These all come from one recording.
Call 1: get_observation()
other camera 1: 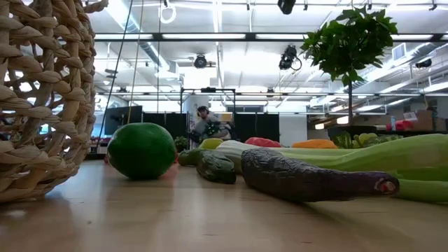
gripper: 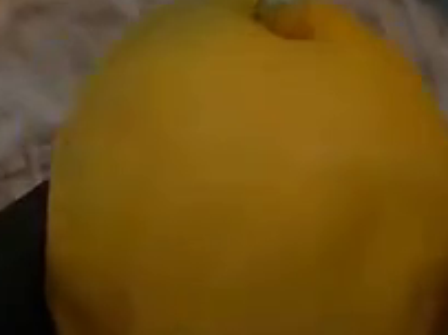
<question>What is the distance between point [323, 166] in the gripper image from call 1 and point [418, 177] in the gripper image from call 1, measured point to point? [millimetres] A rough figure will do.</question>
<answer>Roughly 14 millimeters.</answer>
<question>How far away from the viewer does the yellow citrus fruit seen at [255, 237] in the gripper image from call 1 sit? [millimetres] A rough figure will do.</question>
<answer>I'd estimate 78 millimeters.</answer>
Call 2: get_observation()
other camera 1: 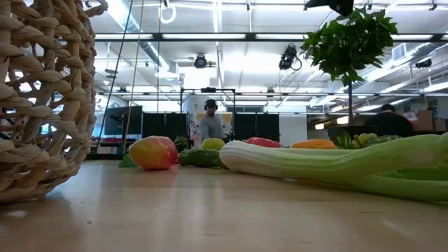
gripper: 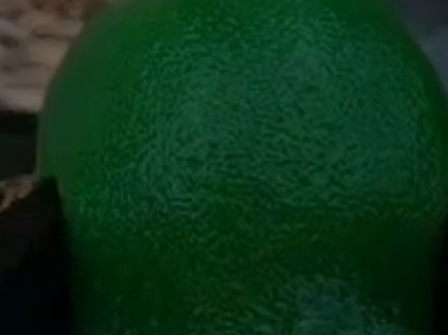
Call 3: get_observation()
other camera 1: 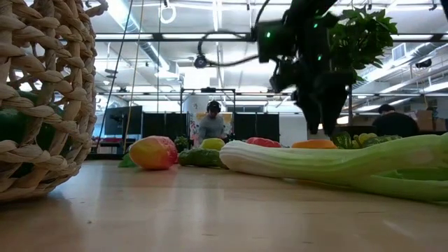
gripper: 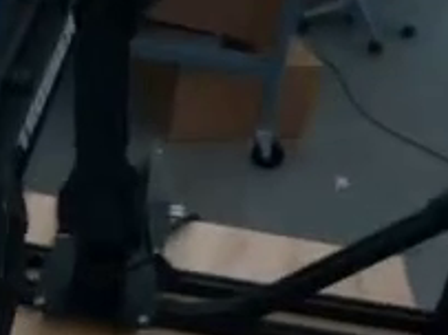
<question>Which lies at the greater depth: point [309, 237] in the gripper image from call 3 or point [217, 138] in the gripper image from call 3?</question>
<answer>I think point [217, 138] in the gripper image from call 3.</answer>
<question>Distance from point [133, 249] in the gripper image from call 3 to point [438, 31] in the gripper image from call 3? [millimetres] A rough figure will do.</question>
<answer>They're about 3577 millimeters apart.</answer>
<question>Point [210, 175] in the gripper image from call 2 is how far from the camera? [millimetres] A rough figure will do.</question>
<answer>It's about 85 millimeters away.</answer>
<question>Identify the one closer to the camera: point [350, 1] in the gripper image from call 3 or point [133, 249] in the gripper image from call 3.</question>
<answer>Point [133, 249] in the gripper image from call 3 is the nearer one.</answer>
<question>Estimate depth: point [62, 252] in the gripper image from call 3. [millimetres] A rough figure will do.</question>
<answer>764 millimeters.</answer>
